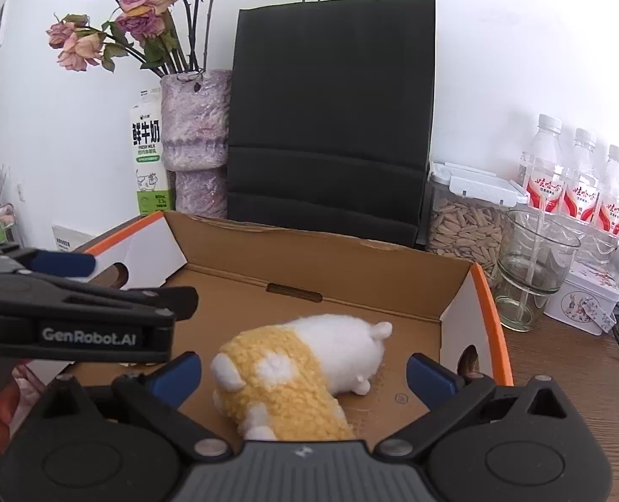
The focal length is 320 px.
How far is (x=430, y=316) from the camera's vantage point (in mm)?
282

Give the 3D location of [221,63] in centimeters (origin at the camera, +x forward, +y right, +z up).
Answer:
(46.0, -14.9, 32.7)

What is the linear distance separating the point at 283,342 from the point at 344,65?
29.8 cm

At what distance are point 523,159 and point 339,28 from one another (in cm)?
27.9

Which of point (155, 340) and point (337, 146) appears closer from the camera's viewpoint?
point (155, 340)

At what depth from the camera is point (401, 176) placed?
32.7 cm

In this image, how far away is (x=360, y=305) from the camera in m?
0.303

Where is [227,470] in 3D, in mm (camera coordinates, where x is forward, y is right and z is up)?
(45, -15, -39)

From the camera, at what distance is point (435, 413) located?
0.065 meters

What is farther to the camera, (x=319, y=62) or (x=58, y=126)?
(x=58, y=126)

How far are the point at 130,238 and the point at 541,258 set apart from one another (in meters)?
0.407

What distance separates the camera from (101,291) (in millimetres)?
108

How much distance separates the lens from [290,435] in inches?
5.02

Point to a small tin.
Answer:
[580,300]

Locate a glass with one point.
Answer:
[533, 262]

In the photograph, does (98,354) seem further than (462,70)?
No

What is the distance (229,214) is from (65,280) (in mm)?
341

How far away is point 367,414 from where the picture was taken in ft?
0.635

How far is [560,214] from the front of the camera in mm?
319
